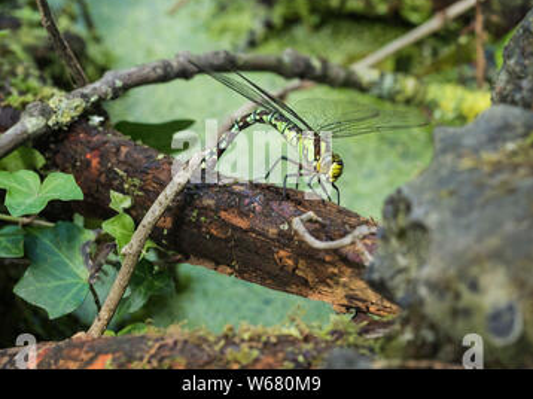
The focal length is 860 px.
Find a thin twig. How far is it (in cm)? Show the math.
Pixel: (140, 241)
Edge pixels: (90, 335), (198, 152)
Size in pixels = sqrt((198 - 90)^2 + (335 - 152)^2) = 212 px
Actual size: about 7.8 cm
Distance = focal length * actual size / size in pixels = 860 * 7.8 / 212 = 31.6 cm
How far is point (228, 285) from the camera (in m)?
0.384
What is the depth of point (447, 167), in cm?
24.9
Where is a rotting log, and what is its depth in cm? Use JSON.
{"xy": [204, 212], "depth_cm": 31.9}
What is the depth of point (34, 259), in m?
0.342
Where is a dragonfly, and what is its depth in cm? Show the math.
Pixel: (308, 128)
Edge pixels: (189, 60), (425, 125)
Size in pixels = sqrt((425 - 189)^2 + (125 - 60)^2) = 245 px
Actual size: about 10.0 cm
Distance = focal length * actual size / size in pixels = 860 * 10.0 / 245 = 35.1 cm
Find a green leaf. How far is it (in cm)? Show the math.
Pixel: (55, 268)
Edge pixels: (49, 317), (63, 222)
Size in pixels = sqrt((63 - 49)^2 + (317 - 222)^2) = 96 px
Actual size: about 3.8 cm
Distance = focal length * actual size / size in pixels = 860 * 3.8 / 96 = 34.0 cm
